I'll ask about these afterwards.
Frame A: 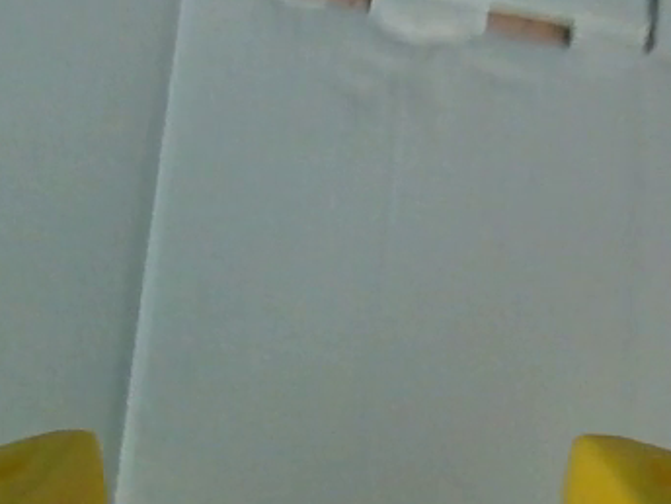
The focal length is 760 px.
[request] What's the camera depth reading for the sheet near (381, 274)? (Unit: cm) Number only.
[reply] 15.1
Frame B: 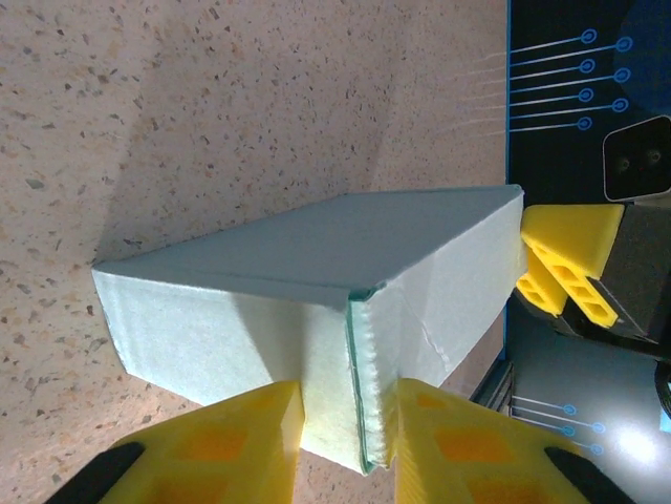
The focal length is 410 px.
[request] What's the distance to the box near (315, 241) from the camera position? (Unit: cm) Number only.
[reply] 13.2
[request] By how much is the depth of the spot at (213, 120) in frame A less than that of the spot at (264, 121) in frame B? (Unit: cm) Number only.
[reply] 4.8
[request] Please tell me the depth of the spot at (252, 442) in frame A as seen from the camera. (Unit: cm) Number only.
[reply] 14.3
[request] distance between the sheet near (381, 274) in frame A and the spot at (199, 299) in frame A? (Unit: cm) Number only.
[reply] 3.6
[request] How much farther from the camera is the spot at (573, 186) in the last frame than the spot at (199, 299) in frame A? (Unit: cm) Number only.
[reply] 42.7
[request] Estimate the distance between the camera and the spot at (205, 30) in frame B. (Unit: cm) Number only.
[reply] 16.3
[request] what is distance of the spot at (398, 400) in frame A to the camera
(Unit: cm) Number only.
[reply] 15.1
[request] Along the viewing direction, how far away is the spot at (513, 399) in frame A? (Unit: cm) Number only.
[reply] 15.7
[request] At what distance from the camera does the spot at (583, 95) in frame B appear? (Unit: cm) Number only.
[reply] 54.4
